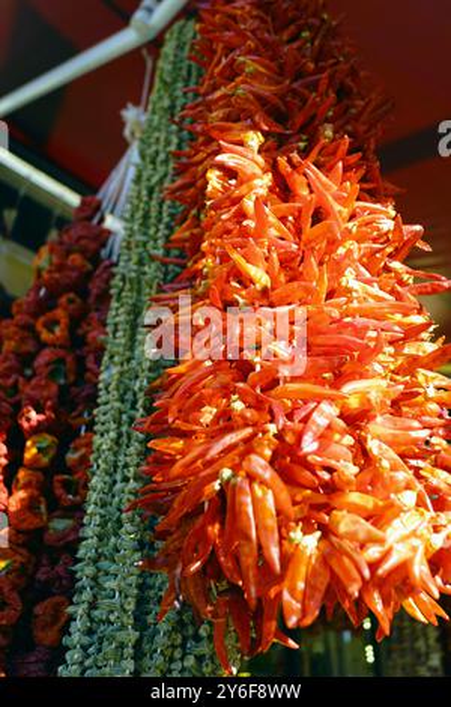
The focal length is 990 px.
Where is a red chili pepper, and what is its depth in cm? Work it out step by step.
Position in the image: (247, 539)
Opposite edges: (241, 477), (251, 608)
Size in the image = sqrt((251 - 241)^2 + (608 - 477)^2) = 131 px
True size: about 10.3 cm
Depth = focal length * true size / size in the image = 990 * 10.3 / 131 = 77.8 cm
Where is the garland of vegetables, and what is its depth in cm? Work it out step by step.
Position in the image: (124, 450)
Opposite edges: (119, 671), (182, 21)
Size in the image = sqrt((182 - 119)^2 + (671 - 21)^2) = 653 px
True size: about 69.4 cm
Depth = focal length * true size / size in the image = 990 * 69.4 / 653 = 105.2 cm
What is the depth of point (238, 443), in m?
0.816
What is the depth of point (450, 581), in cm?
82.3
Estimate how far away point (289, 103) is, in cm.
108.9
